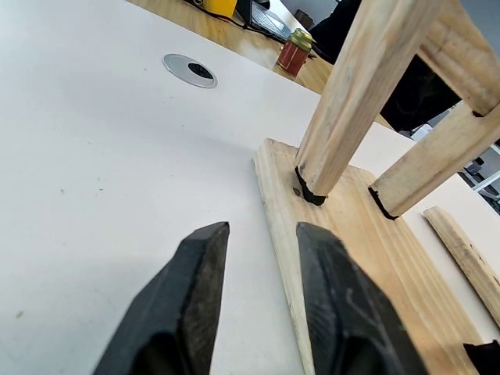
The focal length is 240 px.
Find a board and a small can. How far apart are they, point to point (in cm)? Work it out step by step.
Board: at (384, 246), depth ≈ 17.7 cm
Small can: at (292, 58), depth ≈ 46.9 cm
Gap across the image ≈ 32.4 cm
Depth gap = 46.9 - 17.7 = 29.2 cm
Total distance = √(gap across the image² + depth gap²) = √(32.4² + 29.2²) = 43.6 cm
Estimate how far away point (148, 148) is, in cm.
16.2
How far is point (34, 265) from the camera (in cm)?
9.7
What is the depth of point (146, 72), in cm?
21.5
